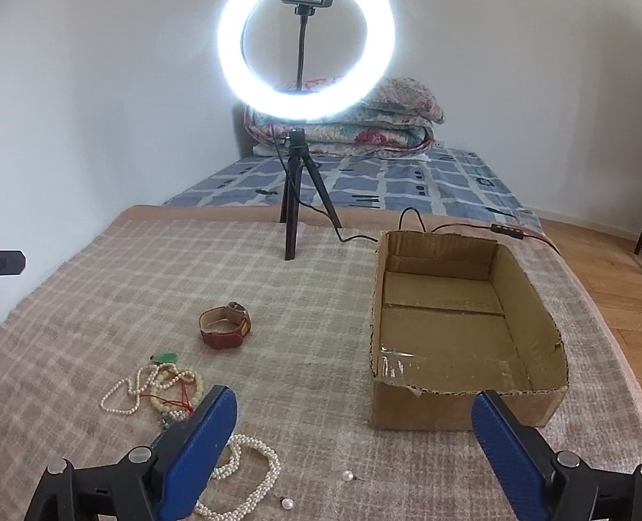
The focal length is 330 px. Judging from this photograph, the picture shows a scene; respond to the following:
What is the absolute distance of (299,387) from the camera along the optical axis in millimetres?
289

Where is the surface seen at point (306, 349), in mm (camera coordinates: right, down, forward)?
(-15, 92, 332)

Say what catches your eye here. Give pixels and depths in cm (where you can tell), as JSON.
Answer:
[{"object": "lit ring light", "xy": [307, 38]}, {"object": "black tripod", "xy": [296, 194], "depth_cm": 50.5}]

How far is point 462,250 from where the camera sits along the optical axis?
0.417 m

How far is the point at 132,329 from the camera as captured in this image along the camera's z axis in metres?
0.364

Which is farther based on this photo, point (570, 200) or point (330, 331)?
point (570, 200)

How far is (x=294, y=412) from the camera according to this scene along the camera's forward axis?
10.37 inches

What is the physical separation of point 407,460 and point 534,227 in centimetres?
64.8

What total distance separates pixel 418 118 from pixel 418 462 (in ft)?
3.725

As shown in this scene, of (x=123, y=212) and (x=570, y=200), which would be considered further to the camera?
(x=570, y=200)

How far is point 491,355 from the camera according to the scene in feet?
0.978

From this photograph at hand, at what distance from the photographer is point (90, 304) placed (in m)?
0.414

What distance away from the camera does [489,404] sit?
0.085 m

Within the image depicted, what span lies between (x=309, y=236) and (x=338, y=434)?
0.375 metres

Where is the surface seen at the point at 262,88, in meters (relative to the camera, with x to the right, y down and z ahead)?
(-0.094, -0.265, 0.447)

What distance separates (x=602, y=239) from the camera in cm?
135.0

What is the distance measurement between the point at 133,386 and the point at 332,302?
0.257m

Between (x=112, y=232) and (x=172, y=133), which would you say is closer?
(x=112, y=232)
